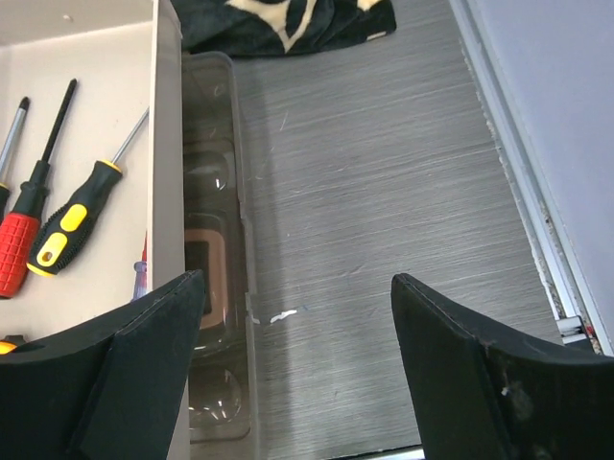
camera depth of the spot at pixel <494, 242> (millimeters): 409
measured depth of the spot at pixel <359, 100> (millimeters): 465
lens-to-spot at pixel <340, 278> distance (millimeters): 420
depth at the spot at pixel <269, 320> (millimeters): 420
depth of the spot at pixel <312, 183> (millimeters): 449
